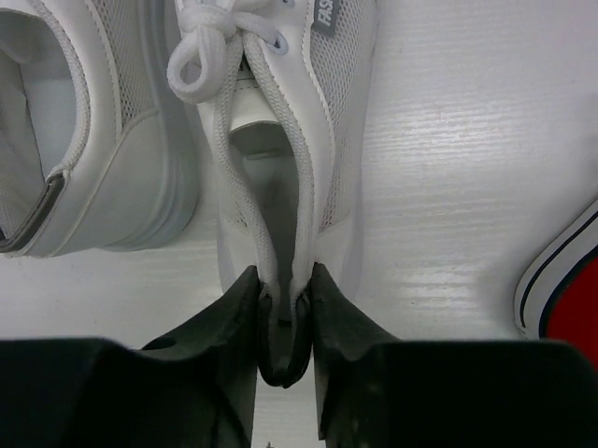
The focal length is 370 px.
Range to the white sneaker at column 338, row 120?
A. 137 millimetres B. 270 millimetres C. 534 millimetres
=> A. 137 millimetres
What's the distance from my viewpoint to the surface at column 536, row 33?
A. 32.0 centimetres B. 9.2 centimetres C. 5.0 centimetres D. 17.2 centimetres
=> D. 17.2 centimetres
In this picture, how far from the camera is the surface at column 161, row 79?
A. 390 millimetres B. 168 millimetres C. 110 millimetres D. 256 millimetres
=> B. 168 millimetres
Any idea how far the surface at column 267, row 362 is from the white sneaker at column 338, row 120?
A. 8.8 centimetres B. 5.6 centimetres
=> A. 8.8 centimetres
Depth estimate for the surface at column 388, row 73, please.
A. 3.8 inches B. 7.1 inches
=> B. 7.1 inches
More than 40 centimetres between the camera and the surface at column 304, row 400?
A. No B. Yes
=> A. No
